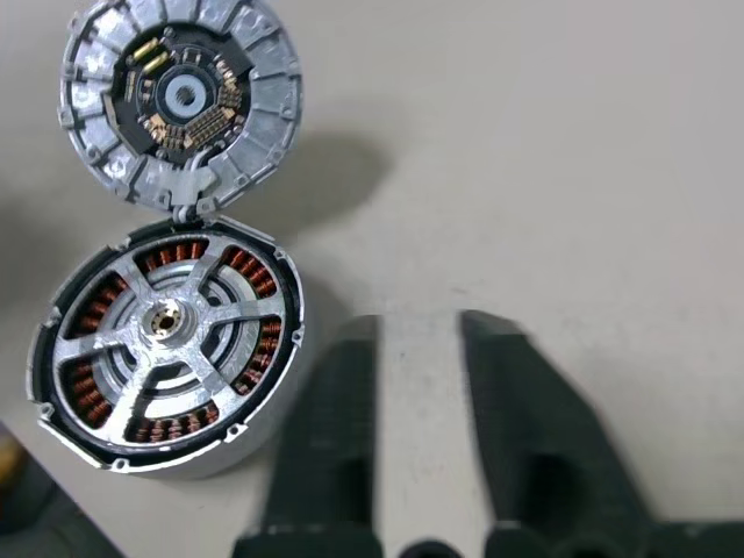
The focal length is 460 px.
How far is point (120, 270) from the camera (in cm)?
16.2
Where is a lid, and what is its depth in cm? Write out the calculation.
Position in the image: (181, 92)
Endpoints: (59, 111), (300, 111)
Size in the image = 300 − 59 = 241 px
Actual size ≈ 9.0 cm
Depth = focal length × actual size ÷ size in the image = 460 × 9.0 ÷ 241 = 17.2 cm
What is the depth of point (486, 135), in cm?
22.2
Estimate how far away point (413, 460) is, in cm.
15.5
